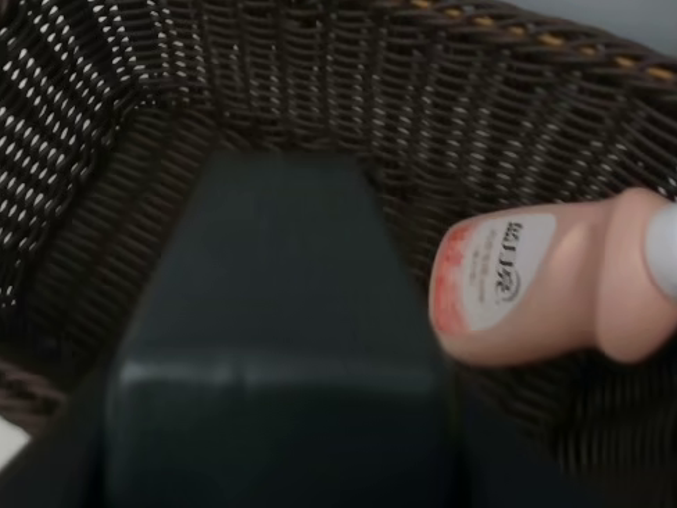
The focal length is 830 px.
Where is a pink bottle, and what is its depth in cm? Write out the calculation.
Pixel: (541, 282)
Endpoints: (560, 205), (564, 352)
Size in the image = sqrt((564 - 560)^2 + (352 - 205)^2) = 147 px
Actual size ≈ 4.6 cm
Distance = focal length * actual size / size in the image = 830 * 4.6 / 147 = 26.0 cm
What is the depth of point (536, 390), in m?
0.101
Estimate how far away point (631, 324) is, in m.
0.237
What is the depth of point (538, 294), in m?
0.261
